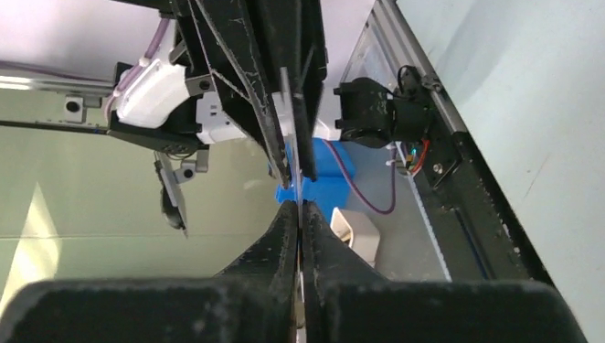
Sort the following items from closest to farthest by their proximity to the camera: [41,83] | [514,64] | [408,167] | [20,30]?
[514,64] → [408,167] → [20,30] → [41,83]

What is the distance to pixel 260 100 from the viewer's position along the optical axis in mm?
156

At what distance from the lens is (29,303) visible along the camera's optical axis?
0.034 metres

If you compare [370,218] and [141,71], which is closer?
[141,71]

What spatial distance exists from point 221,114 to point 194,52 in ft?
1.019

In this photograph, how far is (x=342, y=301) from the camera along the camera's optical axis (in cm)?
3.6

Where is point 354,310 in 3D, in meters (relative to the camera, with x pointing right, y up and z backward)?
(0.004, -0.012, -0.034)

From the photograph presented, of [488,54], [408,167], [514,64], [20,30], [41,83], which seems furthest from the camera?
[41,83]

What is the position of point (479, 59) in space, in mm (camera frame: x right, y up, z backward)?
(226, 143, -495)

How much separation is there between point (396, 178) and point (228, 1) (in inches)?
21.78

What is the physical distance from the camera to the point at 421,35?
62.0 centimetres

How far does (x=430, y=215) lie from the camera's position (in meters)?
0.575

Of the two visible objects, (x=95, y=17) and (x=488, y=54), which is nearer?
(x=488, y=54)

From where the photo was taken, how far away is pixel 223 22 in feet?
0.521

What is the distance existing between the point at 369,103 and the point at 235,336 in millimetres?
526

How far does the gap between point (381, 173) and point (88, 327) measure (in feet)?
2.330

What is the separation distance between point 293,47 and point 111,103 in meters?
0.369

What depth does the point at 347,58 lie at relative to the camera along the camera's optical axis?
2.878ft

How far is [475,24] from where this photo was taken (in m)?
0.503

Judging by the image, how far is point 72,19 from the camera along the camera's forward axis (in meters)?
0.696

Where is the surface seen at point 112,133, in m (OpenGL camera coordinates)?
(-0.227, 0.045, -0.467)

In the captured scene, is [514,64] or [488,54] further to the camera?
[488,54]

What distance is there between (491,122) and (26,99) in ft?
2.878
